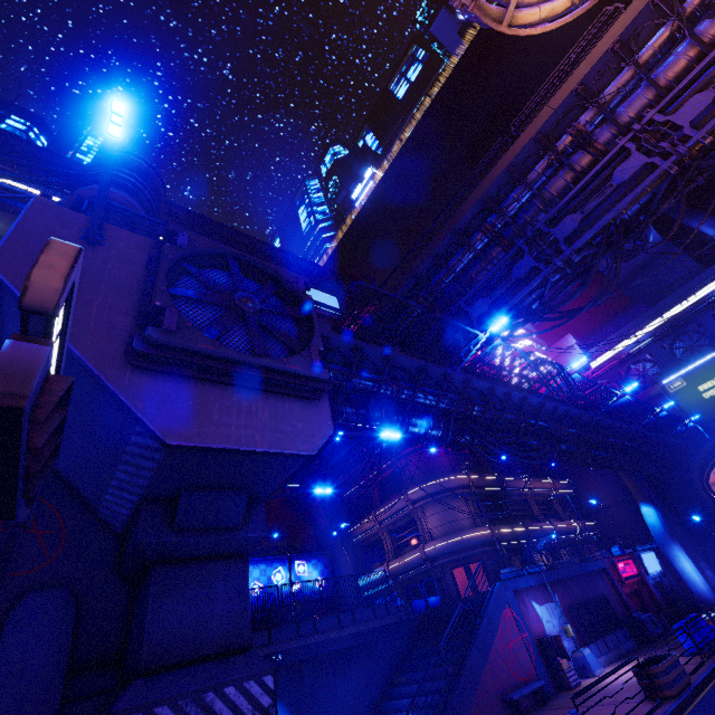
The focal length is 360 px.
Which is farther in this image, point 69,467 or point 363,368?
point 363,368

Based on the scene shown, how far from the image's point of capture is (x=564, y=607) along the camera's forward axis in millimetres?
21078

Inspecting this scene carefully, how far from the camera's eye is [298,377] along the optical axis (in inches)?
335

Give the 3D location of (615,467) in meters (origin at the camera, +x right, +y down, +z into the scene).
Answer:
(22.07, 9.43, 30.64)

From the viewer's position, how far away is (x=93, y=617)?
323 inches

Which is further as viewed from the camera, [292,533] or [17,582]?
[292,533]

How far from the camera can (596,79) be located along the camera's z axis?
14.2m

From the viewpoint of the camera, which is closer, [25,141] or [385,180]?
[25,141]

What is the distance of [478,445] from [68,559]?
1695 centimetres

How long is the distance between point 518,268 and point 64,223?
16602mm

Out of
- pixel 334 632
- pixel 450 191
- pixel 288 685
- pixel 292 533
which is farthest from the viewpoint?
pixel 450 191

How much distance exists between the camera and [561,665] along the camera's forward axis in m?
17.1

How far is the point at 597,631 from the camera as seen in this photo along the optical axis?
2133cm

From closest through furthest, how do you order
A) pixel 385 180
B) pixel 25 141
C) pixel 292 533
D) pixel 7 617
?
pixel 7 617 → pixel 292 533 → pixel 25 141 → pixel 385 180

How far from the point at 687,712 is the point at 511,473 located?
93.6ft

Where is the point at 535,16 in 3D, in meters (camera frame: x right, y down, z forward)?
(8.36, -16.01, 16.77)

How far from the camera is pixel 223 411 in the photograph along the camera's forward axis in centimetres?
768

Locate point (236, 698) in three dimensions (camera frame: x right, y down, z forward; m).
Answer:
(-2.36, 6.64, 6.96)

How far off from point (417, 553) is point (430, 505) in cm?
397

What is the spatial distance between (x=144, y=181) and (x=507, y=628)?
27.6 meters

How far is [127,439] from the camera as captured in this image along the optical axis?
7.23 metres

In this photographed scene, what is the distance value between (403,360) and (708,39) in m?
15.7

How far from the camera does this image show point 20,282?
22.7 ft
